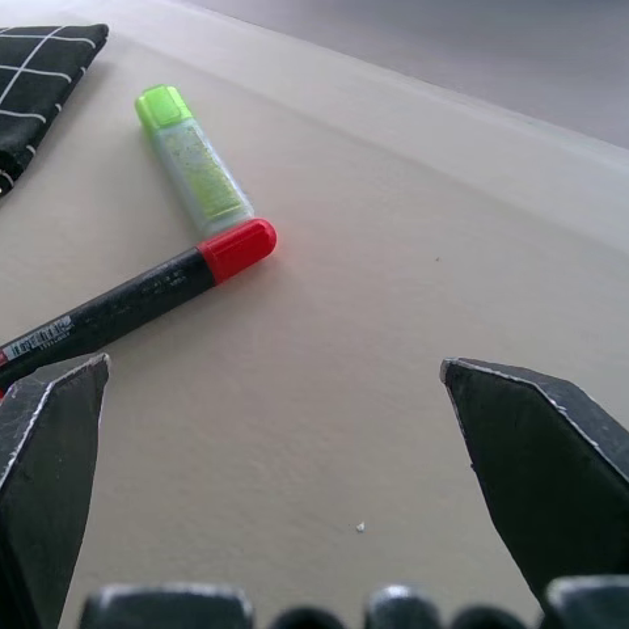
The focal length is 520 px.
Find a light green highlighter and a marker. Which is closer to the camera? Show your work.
Light green highlighter: pixel (215, 202), depth: about 21.6 cm
Marker: pixel (100, 321), depth: about 19.1 cm
Comparison: 19.1 < 21.6
Closer: marker
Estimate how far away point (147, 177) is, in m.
0.242
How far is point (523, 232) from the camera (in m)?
0.197
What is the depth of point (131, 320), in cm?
19.3
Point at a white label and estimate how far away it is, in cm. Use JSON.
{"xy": [55, 330], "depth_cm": 18.9}
